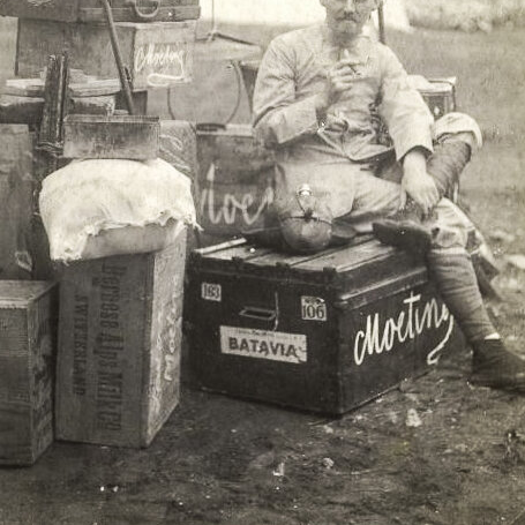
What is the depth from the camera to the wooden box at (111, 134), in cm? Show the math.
Edge pixels: (63, 136), (159, 138)
True size across the line of sight ≈ 35.6 cm
Size in pixels = √((159 − 63)² + (138 − 136)²) = 96 px
Focal length ≈ 1020 px
Depth = focal length × true size ÷ size in pixels = 1020 × 35.6 ÷ 96 = 378.2 cm
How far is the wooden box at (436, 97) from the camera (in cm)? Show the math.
Edge pixels: (436, 78), (436, 119)
True size across the line of sight ≈ 20.2 cm
Size in pixels = 119 − 78 = 41 px
Depth = focal length × true size ÷ size in pixels = 1020 × 20.2 ÷ 41 = 502.5 cm
